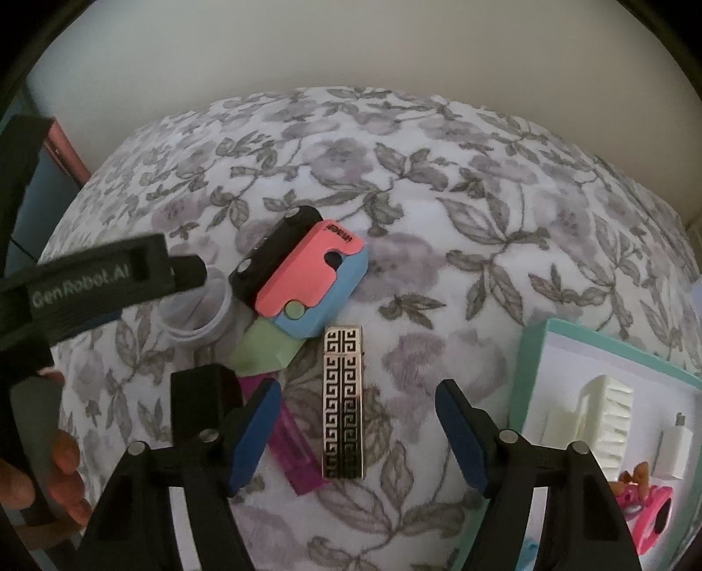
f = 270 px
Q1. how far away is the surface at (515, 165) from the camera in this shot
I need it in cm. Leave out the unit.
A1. 20.5

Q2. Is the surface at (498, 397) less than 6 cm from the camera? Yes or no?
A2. no

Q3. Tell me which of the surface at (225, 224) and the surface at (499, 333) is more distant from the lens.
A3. surface at (225, 224)

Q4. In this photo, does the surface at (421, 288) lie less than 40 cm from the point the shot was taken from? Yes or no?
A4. yes

